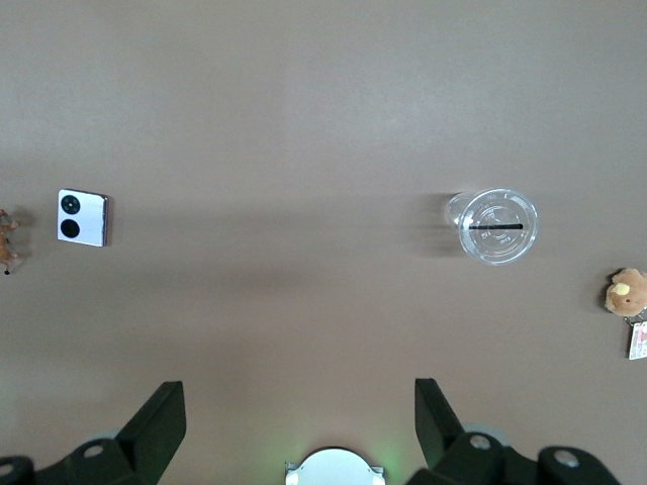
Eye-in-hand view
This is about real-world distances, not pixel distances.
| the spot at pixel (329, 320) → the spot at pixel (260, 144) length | 31 centimeters. |
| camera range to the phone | 63 centimeters. |
